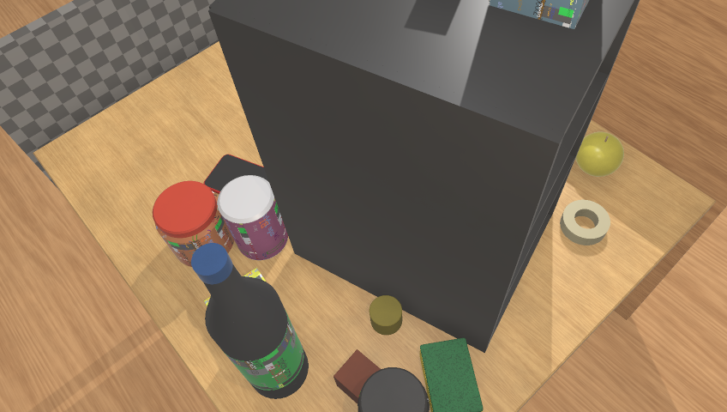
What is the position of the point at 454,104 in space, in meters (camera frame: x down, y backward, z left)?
(-0.069, -0.389, -0.062)

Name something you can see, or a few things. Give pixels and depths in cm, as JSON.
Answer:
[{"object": "bottle", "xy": [250, 325], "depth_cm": 53.4}, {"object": "can", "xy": [253, 217], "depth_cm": 71.7}, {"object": "cylinder", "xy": [386, 315], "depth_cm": 71.6}]

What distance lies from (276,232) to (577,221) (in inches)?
16.60

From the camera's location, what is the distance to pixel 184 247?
0.751 meters

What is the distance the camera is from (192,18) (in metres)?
1.012

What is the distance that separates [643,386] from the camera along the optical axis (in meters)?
1.397

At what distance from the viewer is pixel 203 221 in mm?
733

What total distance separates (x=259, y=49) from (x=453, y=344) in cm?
41.6

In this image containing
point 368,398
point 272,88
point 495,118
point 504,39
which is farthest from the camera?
point 368,398

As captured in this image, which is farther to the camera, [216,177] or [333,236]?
[216,177]

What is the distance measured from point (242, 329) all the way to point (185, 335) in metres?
0.260

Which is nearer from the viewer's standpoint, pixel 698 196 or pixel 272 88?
pixel 272 88

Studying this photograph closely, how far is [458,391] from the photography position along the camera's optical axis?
2.157 ft

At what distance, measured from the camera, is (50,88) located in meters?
0.914

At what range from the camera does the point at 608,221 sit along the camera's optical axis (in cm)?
78.3

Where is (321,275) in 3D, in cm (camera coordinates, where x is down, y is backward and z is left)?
(9.6, -78.9, 5.7)

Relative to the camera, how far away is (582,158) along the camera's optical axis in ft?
2.686

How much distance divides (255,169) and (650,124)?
0.715m
